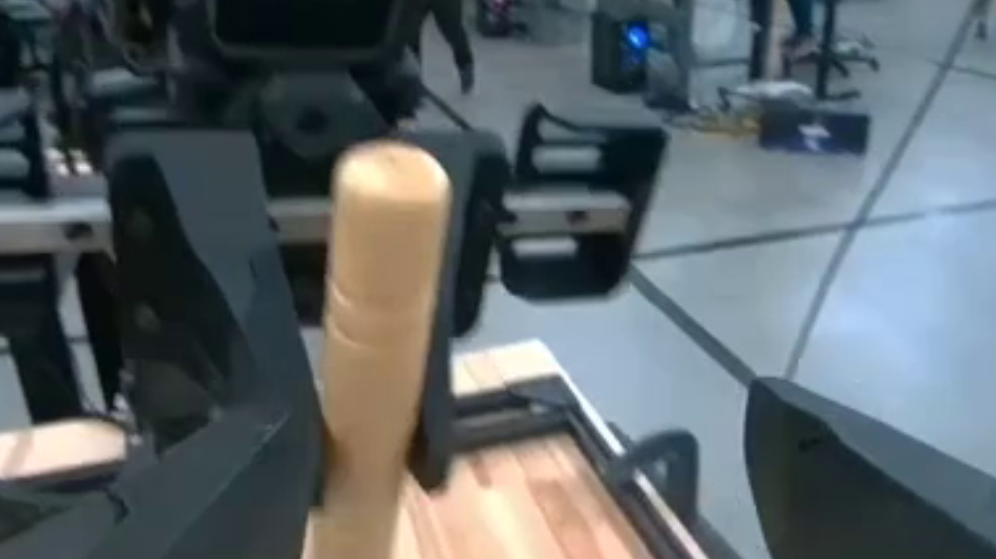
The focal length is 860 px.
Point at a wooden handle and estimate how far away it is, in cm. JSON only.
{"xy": [388, 180], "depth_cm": 12.1}
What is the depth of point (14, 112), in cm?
18.0
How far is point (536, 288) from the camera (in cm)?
24.8
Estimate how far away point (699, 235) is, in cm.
351.5
